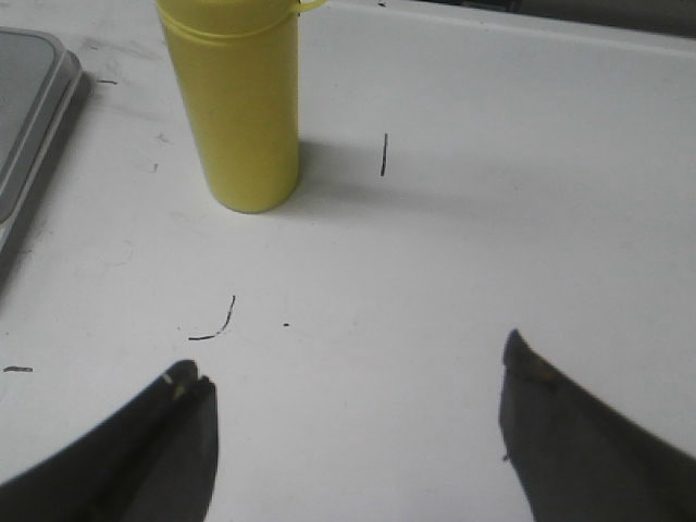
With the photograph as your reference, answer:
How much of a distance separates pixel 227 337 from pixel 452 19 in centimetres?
32.6

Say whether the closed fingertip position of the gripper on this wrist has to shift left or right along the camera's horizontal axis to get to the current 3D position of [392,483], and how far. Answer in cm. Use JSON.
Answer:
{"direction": "right", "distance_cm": 2.2}

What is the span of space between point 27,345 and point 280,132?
186 millimetres

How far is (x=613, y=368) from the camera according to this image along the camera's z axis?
1.063ft

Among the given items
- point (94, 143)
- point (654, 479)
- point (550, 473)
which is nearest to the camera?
point (654, 479)

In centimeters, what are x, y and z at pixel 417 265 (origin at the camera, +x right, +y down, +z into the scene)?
(4.7, 1.1, 34.7)

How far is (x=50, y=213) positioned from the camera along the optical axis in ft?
1.12

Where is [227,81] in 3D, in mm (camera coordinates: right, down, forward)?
(-54, -77, 249)

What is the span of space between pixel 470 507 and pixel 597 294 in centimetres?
15.7

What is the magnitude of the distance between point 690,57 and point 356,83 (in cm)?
29.0

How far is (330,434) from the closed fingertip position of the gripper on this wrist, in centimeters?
19.2

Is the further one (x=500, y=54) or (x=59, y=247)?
(x=500, y=54)

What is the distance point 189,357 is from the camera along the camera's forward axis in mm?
308

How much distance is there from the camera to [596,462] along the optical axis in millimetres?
75

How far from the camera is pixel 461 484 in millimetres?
288

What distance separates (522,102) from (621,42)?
0.12m

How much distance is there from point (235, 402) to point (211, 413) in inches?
7.70

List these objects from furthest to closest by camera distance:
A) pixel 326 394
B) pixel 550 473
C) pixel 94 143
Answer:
pixel 94 143, pixel 326 394, pixel 550 473

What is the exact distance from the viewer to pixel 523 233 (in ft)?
1.20

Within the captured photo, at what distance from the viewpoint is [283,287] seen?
0.33 metres

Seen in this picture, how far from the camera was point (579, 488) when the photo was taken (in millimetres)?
81

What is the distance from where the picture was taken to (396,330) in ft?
1.07

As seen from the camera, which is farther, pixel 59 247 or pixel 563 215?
pixel 563 215

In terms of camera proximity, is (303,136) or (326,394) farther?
(303,136)

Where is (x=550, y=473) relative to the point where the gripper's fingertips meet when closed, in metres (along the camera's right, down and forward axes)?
(0.032, 0.006, -0.025)

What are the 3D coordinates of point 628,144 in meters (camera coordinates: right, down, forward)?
(0.214, -0.079, 0.409)

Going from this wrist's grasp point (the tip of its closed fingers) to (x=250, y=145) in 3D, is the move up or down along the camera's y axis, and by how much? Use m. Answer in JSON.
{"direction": "up", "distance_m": 0.088}
